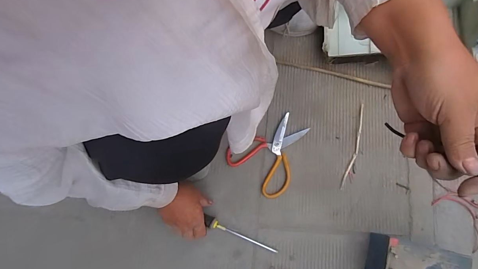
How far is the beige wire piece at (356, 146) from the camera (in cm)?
62.5
